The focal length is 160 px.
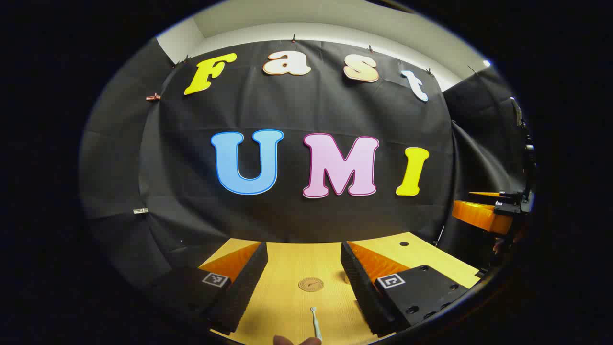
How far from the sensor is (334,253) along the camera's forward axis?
672 millimetres

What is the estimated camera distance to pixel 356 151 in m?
0.669

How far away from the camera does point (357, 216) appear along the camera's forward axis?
74.3cm

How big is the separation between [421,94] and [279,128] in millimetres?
879

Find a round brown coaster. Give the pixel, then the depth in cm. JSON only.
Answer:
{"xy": [311, 284], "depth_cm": 43.4}

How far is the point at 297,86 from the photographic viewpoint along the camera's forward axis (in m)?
0.603

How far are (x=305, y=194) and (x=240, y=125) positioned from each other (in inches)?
18.23

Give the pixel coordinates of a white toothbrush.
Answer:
[315,323]

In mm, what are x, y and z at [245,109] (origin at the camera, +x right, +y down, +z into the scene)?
(-275, -340, 598)

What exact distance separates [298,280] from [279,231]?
32.3 cm

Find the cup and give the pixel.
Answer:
(345, 276)

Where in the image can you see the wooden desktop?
(287, 306)

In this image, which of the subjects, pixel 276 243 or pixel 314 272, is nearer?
pixel 314 272

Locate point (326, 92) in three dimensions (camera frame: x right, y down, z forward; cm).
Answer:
(9.6, -44.1, 61.5)

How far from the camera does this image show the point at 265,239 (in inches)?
30.18

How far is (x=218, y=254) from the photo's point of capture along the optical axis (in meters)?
0.562

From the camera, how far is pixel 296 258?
625 mm

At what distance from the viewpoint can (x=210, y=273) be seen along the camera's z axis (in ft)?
0.237

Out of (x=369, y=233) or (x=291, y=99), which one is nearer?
(x=291, y=99)

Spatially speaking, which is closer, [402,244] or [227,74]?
[227,74]

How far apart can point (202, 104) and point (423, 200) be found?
55.27 inches
